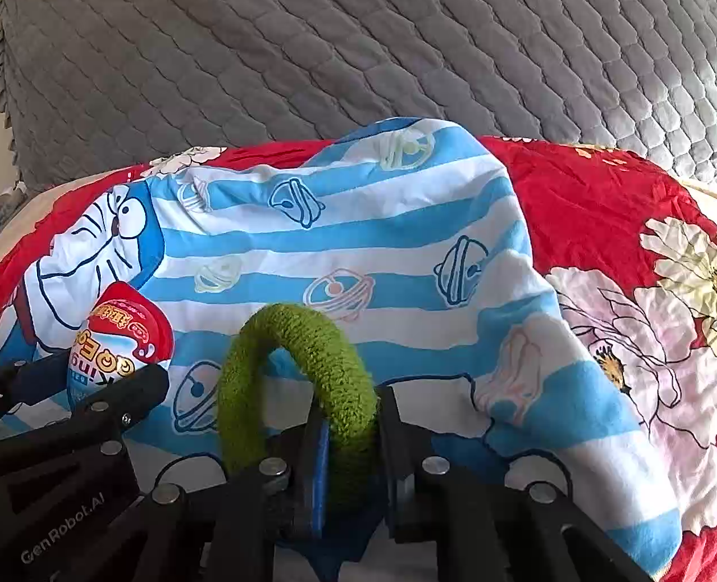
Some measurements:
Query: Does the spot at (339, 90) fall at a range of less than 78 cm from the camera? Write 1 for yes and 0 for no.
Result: 1
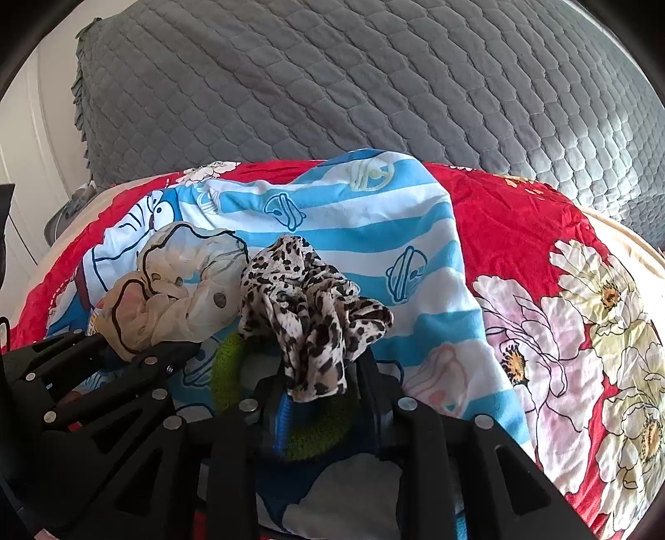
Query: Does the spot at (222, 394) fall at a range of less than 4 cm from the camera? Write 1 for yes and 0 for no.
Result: 0
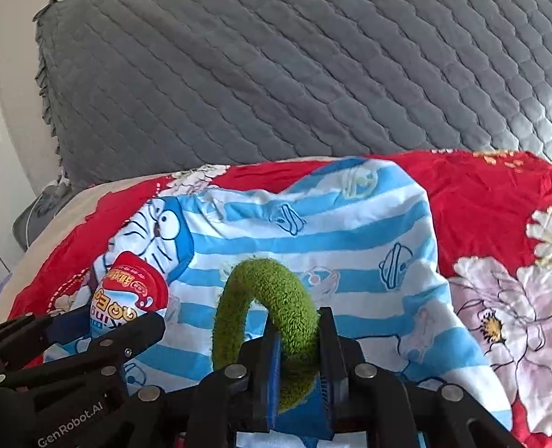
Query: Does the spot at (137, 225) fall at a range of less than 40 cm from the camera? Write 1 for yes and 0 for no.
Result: 1
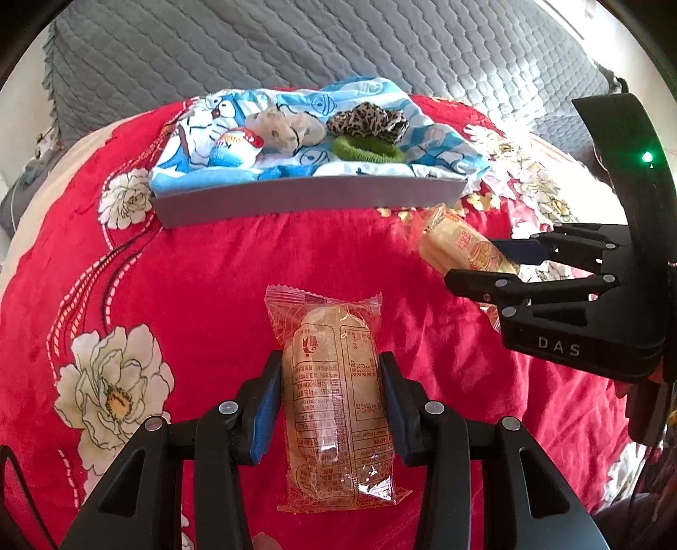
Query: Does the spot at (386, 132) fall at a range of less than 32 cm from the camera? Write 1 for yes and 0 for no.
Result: 1
